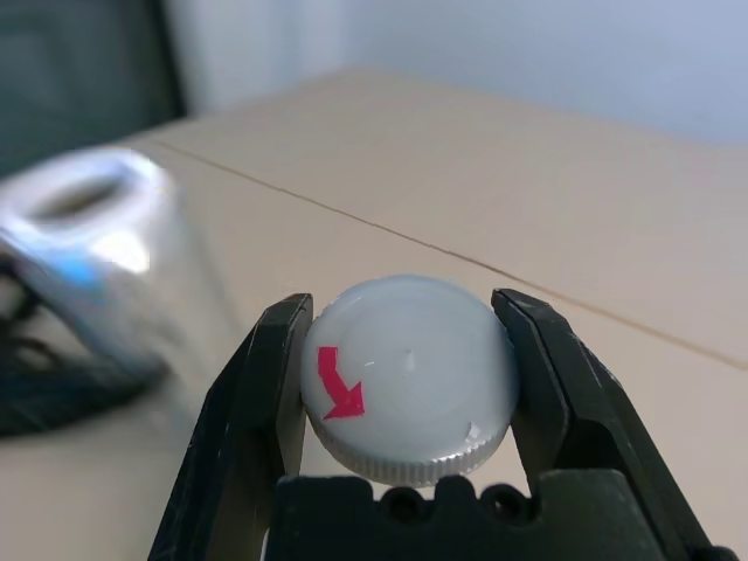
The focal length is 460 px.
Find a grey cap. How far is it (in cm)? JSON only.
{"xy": [408, 374], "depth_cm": 9.7}
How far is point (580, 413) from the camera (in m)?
0.078
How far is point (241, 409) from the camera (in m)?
0.079
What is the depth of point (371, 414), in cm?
9.4
